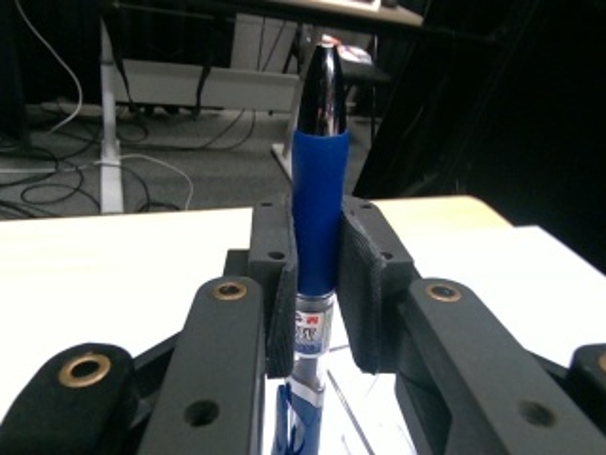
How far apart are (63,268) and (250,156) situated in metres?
1.517

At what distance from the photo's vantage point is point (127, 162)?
5.074 feet

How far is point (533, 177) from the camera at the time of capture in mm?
1128

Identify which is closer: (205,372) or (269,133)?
(205,372)

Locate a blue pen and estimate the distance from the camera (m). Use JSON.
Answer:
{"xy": [319, 203], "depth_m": 0.099}

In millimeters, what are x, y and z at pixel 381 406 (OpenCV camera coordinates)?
(51, 117, 270)

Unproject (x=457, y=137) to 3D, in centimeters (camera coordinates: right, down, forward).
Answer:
(45.9, -26.9, 125.0)

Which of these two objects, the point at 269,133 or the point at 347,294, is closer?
the point at 347,294

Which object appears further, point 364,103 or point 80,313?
point 364,103

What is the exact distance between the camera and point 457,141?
49.21 inches

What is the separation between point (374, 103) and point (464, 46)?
1.189 metres

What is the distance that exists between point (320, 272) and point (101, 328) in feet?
0.726

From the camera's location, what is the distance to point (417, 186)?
1394 mm

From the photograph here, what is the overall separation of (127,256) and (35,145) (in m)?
1.472

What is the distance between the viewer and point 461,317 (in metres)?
0.068

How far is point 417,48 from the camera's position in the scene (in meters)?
1.188

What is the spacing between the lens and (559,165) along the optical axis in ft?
3.481

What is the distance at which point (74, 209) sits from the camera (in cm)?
127.7
